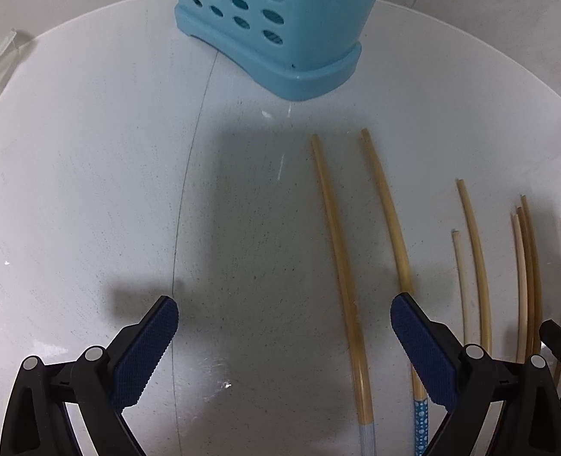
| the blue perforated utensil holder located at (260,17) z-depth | 4.3 inches. |
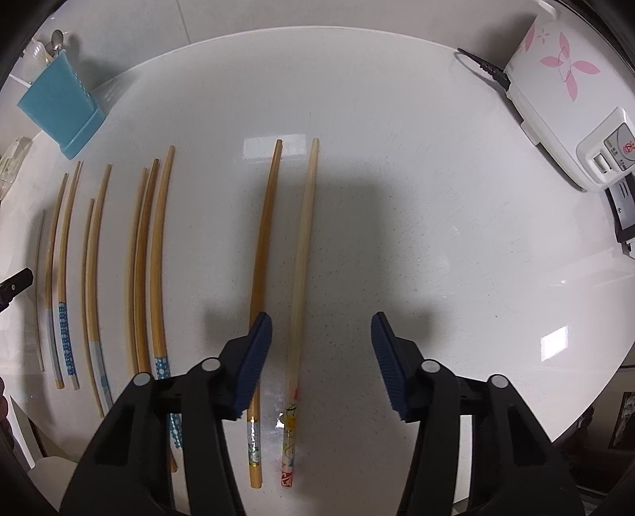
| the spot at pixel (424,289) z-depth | 5.8 inches. |
